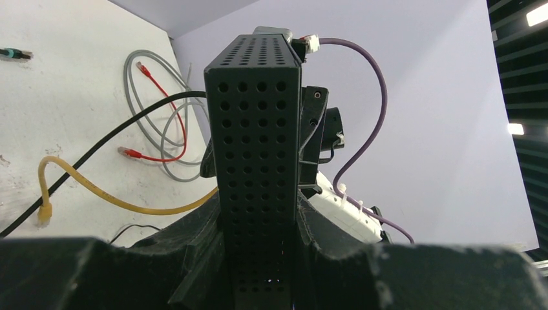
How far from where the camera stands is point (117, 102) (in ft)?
1.915

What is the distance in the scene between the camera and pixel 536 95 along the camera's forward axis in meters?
2.535

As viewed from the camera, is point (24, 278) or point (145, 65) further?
point (145, 65)

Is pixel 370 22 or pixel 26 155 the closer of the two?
pixel 26 155

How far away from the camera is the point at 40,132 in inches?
16.03

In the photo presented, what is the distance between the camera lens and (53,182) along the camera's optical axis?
40.3cm

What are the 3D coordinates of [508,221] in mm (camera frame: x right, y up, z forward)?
(763, -202, 891)

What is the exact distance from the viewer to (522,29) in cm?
235.9

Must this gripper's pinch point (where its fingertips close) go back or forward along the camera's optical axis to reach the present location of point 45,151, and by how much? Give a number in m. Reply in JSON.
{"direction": "forward", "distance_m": 0.258}

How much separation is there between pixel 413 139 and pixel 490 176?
0.269 metres

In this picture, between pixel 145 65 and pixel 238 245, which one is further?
pixel 145 65

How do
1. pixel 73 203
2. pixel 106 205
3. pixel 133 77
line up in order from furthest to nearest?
pixel 133 77, pixel 106 205, pixel 73 203

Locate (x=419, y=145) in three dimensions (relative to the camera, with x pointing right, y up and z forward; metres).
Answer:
(0.470, 0.041, 0.891)

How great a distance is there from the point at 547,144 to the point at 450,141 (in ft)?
8.651

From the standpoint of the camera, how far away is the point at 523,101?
2662 millimetres

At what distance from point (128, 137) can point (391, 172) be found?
2.538 ft

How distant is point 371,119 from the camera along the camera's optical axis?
87.8 cm

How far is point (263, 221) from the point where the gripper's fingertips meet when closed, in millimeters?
51

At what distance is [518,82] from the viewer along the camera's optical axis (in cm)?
262.1

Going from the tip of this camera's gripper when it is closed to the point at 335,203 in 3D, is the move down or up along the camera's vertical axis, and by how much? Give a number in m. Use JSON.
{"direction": "down", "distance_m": 0.055}

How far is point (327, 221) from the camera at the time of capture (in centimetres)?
9.3

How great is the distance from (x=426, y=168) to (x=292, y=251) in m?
0.938

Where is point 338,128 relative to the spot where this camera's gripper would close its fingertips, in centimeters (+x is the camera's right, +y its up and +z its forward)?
(9.0, 5.6, 21.2)

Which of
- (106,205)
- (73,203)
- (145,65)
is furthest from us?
(145,65)

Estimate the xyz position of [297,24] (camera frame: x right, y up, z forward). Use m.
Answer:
(0.080, 0.422, 0.879)

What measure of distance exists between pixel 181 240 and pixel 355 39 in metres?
0.921

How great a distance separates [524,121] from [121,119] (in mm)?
3546
